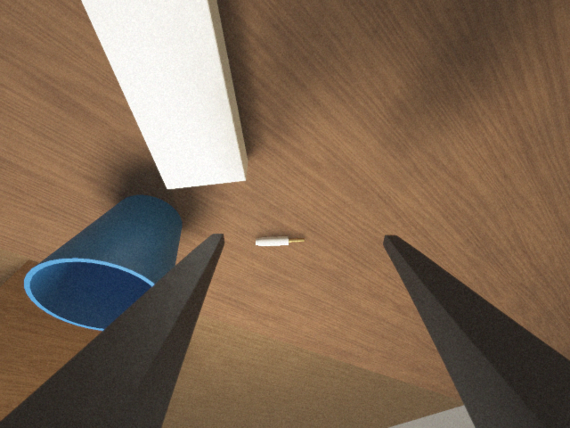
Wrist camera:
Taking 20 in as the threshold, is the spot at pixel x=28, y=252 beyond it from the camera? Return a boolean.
False

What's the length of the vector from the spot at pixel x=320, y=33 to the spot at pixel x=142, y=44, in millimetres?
About 105 mm.

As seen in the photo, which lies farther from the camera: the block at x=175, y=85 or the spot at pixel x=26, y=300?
The spot at pixel x=26, y=300.

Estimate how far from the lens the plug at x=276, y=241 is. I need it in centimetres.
About 24.9 cm.

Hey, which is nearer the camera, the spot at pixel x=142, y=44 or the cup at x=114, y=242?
The spot at pixel x=142, y=44.

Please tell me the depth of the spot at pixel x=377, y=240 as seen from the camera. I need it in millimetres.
About 272 mm.

